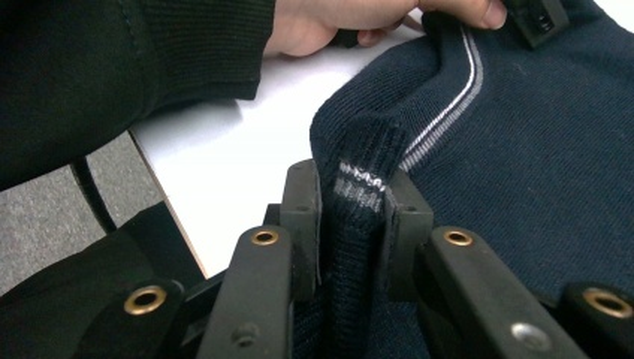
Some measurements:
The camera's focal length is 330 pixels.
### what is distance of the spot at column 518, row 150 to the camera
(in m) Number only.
0.168

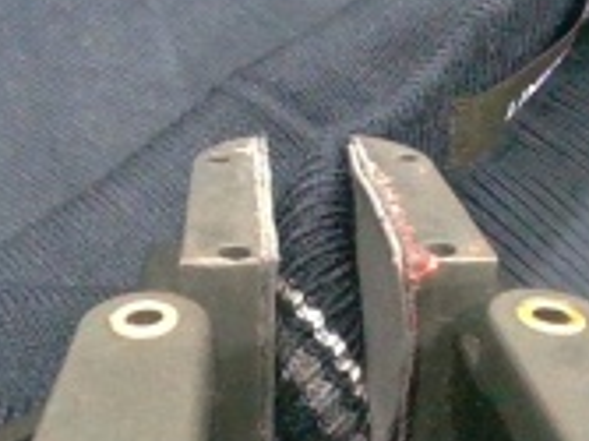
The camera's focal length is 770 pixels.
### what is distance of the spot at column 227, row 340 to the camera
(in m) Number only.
0.088

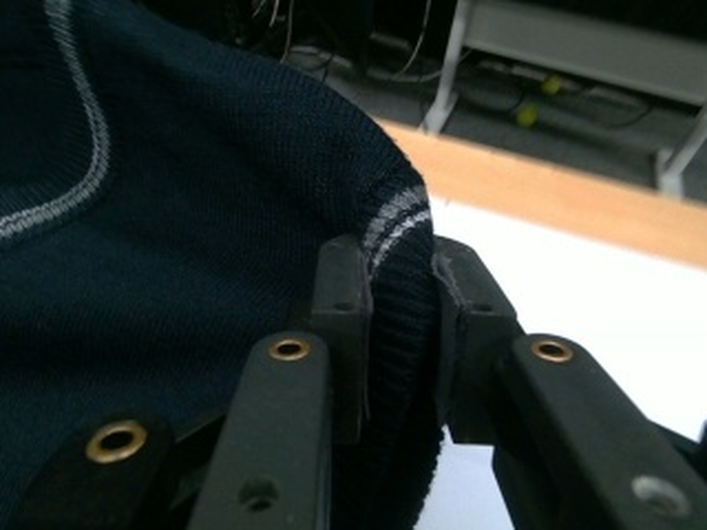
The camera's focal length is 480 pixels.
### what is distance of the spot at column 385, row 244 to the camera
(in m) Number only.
0.096

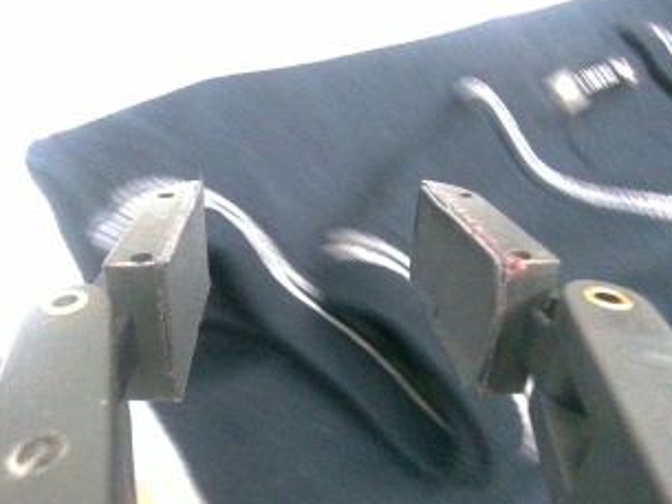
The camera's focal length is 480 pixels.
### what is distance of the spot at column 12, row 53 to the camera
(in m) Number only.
0.187

